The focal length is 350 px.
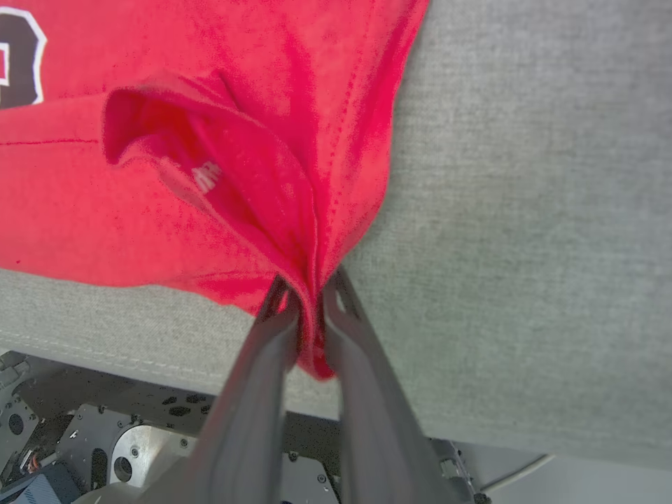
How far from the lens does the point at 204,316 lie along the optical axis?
0.139 meters

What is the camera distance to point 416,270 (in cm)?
12.0

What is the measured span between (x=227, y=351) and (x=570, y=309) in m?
0.125

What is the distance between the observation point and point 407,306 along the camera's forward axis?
12.2cm

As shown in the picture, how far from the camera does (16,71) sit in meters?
0.119

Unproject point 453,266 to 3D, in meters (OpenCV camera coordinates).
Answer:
(0.039, 0.005, 0.117)

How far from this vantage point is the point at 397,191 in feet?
0.380

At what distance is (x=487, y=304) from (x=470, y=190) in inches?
1.50

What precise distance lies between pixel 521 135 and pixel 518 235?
0.031 meters

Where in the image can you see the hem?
(250, 183)

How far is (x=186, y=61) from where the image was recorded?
10.6 cm

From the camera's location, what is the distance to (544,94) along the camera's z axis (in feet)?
0.342

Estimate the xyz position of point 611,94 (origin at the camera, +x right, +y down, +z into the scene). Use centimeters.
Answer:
(8.0, -4.6, 10.2)

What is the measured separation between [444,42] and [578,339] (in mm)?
103

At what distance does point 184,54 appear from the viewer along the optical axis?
0.106 m
